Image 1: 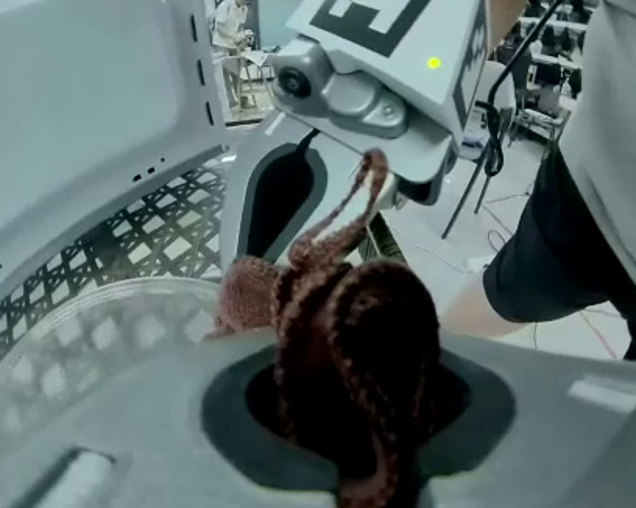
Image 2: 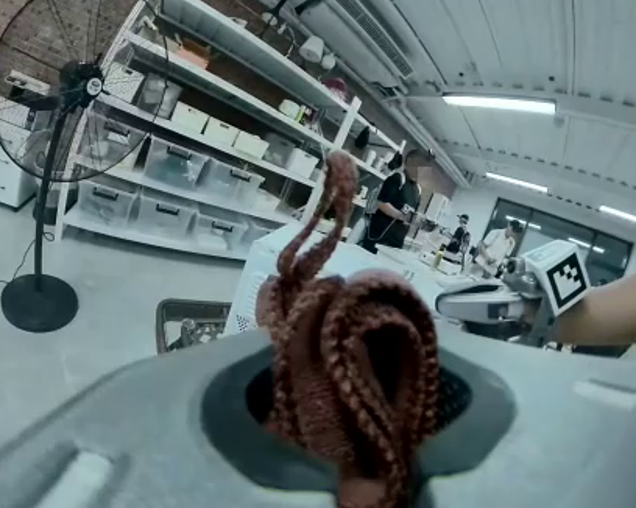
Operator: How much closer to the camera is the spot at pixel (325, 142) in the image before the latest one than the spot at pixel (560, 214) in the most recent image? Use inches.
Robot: 130.8 in.
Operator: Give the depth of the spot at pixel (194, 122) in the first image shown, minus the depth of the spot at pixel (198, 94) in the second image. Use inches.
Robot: -58.7 in.
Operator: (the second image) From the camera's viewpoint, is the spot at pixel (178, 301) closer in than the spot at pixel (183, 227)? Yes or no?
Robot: Yes.
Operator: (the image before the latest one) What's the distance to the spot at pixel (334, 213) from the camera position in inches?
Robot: 4.0 in.
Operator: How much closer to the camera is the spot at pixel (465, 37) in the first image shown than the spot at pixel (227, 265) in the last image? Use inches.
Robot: 81.1 in.
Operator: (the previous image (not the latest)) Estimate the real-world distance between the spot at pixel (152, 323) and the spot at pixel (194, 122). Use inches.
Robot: 7.6 in.
